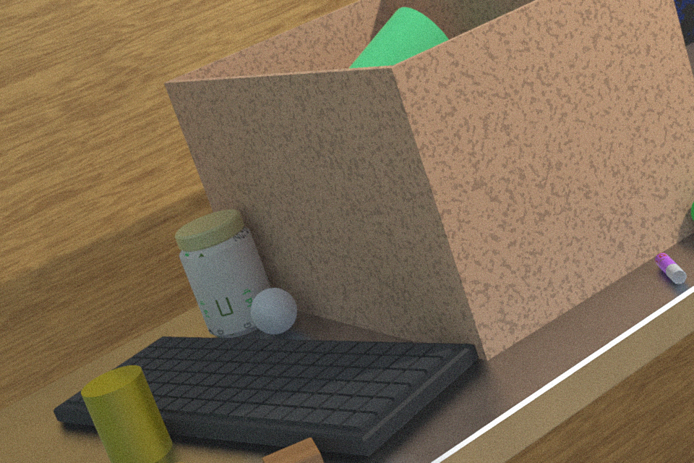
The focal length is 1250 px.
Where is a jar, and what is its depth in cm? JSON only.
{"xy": [223, 270], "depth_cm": 108.8}
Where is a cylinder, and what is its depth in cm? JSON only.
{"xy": [126, 416], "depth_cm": 90.0}
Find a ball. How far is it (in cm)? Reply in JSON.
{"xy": [273, 311], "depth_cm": 106.1}
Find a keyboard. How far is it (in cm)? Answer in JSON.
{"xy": [290, 388], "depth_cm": 91.4}
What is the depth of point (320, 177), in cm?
97.8
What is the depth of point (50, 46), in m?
1.37
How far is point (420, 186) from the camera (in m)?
0.86
